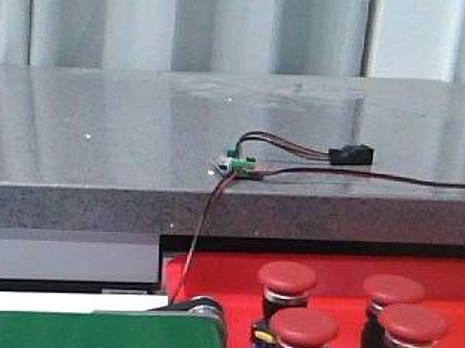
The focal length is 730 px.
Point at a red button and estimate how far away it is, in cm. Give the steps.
Pixel: (308, 329)
Endpoints: (271, 328), (337, 328)
Span in pixels = 337 − 271 = 66 px
Physical span ≈ 3.7 cm
Depth = focal length × physical span ÷ span in pixels = 730 × 3.7 ÷ 66 = 40.9 cm
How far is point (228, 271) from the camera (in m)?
0.611
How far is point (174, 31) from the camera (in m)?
1.098
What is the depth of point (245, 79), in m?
1.099
